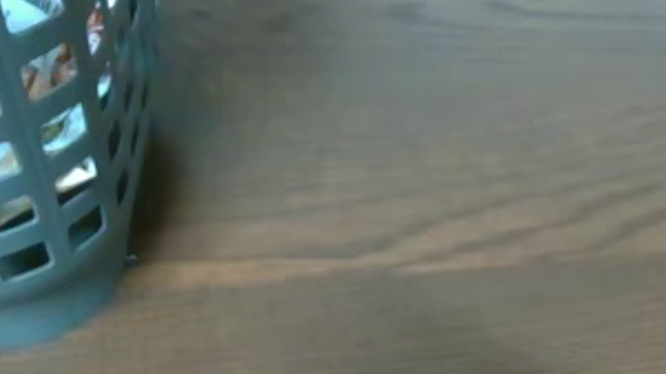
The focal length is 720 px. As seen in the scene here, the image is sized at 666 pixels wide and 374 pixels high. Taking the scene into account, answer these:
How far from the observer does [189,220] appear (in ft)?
1.192

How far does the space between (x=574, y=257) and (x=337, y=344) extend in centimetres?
12.2

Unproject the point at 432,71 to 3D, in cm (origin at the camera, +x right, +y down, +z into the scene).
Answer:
(6.6, -7.5, 47.2)

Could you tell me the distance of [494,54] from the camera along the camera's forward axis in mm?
490

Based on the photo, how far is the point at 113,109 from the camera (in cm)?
29.5

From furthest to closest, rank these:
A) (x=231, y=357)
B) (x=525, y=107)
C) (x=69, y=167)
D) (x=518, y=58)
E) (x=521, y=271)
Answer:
(x=518, y=58)
(x=525, y=107)
(x=521, y=271)
(x=231, y=357)
(x=69, y=167)

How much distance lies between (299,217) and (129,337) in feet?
0.326

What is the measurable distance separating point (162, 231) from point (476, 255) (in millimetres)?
152

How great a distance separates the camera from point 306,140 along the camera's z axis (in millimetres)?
414

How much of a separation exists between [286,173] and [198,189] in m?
0.046

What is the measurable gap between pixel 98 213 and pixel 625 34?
0.392 meters

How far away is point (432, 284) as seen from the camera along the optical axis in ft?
1.053

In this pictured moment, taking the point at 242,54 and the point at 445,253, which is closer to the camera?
the point at 445,253

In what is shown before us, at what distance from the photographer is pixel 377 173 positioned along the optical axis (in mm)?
387

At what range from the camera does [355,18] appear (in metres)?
0.537

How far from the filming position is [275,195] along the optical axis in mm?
377

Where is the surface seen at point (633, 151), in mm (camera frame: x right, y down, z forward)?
(172, -21, 396)

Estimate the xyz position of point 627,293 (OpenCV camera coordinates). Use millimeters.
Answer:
(134, 48, 311)

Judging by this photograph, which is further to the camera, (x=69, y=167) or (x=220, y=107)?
(x=220, y=107)

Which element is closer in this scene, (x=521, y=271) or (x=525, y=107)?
(x=521, y=271)

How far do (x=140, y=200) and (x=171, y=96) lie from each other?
0.333 feet

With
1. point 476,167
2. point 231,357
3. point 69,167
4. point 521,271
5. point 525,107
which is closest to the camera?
point 69,167

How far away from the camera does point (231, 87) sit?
464mm
